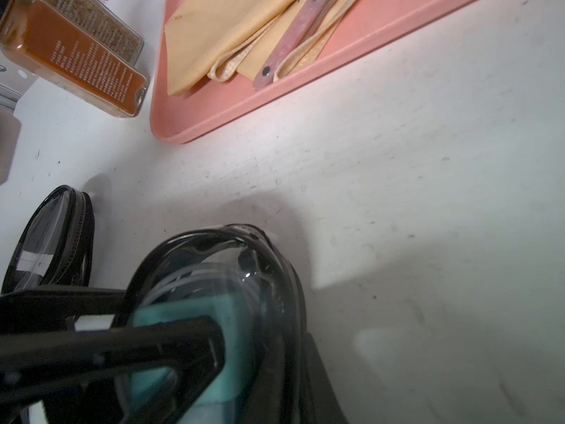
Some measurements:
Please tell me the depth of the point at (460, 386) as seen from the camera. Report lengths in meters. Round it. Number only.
0.08

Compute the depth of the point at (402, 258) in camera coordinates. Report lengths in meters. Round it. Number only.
0.09

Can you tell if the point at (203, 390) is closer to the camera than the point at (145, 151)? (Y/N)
Y

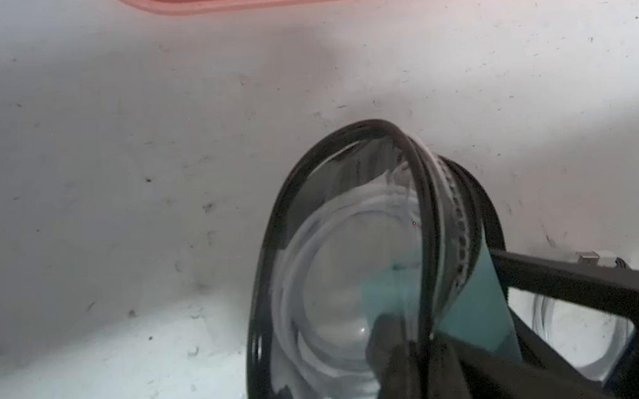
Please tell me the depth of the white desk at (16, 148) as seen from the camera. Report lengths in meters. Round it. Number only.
0.17

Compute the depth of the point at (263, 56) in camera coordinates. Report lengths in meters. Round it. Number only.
0.19

